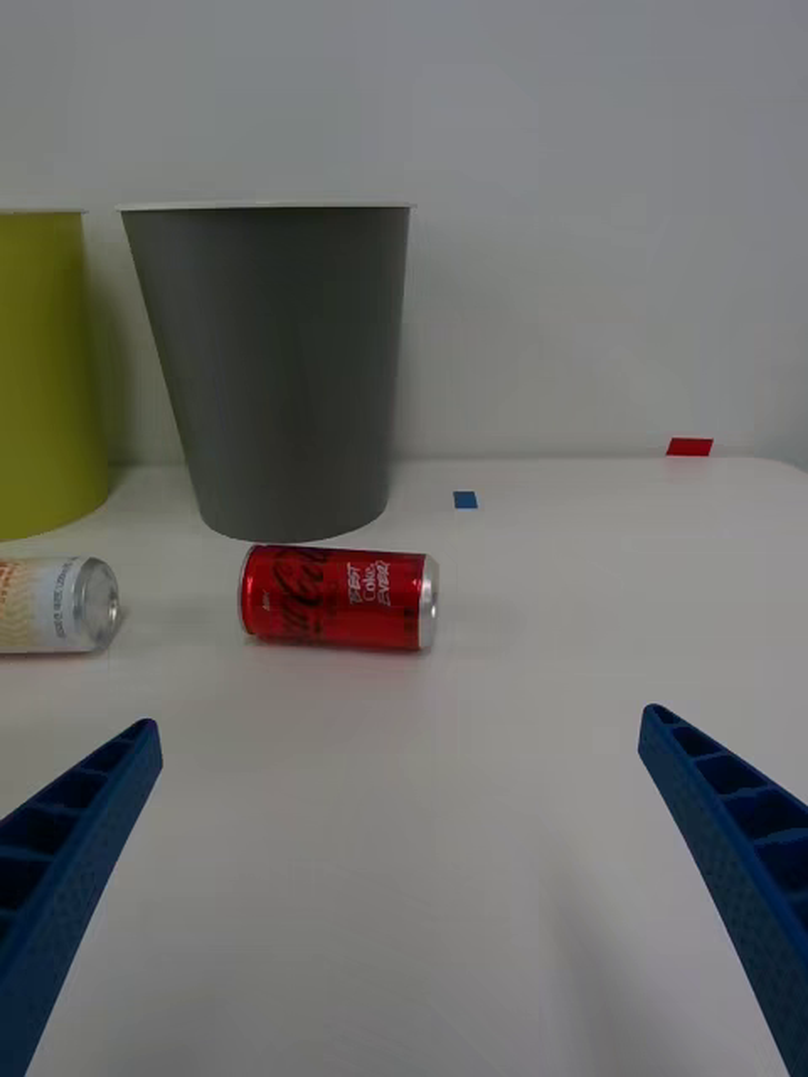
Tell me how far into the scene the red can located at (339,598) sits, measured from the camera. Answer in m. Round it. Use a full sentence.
The distance from the camera to the red can located at (339,598) is 0.35 m.
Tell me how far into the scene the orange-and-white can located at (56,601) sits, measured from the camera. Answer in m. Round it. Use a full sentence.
The distance from the camera to the orange-and-white can located at (56,601) is 0.34 m.
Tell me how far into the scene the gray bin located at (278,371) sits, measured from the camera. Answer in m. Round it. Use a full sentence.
The distance from the camera to the gray bin located at (278,371) is 0.44 m.
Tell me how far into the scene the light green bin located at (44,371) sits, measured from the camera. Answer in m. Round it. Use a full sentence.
The distance from the camera to the light green bin located at (44,371) is 0.48 m.
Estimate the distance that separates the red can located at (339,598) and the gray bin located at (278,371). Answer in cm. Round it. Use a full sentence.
The actual distance between the red can located at (339,598) and the gray bin located at (278,371) is close to 17 cm.
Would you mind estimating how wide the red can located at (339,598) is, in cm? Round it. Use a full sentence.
A gripper closing on the red can located at (339,598) needs an opening of about 5 cm.
